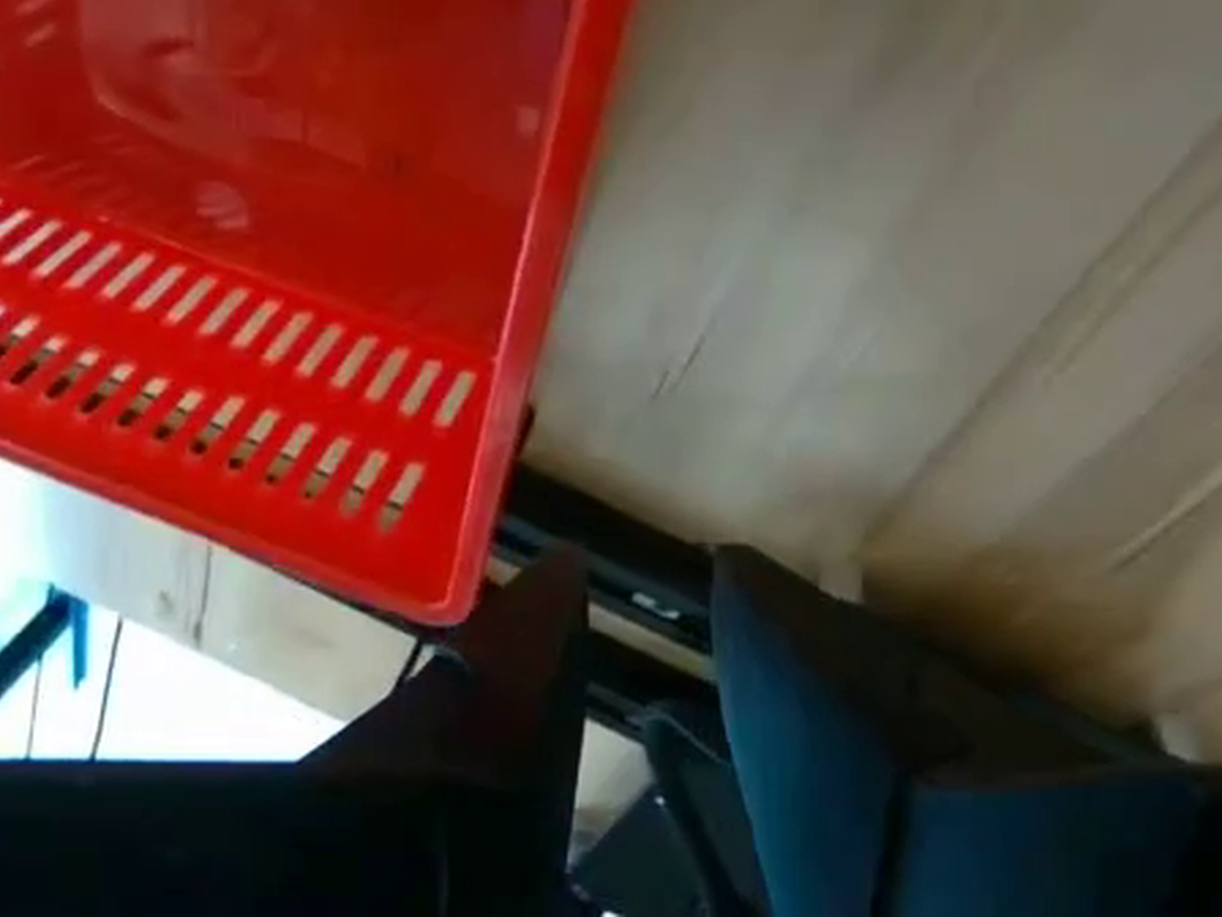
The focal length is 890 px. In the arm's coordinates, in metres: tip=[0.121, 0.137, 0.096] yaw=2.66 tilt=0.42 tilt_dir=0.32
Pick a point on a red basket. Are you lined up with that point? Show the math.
Red basket: at (197, 181)
Where the gripper would land: (783, 218)
Gap right in the image: about -0.149 m
Gap up in the image: about -0.004 m
Image right, in the arm's axes = (cos(yaw), sin(yaw)) = (cos(2.66), sin(2.66)) = (-0.886, 0.463)
Image up, in the arm's axes = (-sin(yaw), cos(yaw)) = (-0.463, -0.886)
Move = gap right * image right + gap up * image up = -0.149 * (-0.886, 0.463) + (-0.004) * (-0.463, -0.886) = (0.134, -0.065) m
New position = tip + move = (0.121, 0.137) + (0.134, -0.065) = (0.255, 0.072) m
Distance to move = sqrt(0.134^2 + (-0.065)^2) = 0.149 m
Lined up (within 0.02 m)? 0.149 >= 0.02, so no
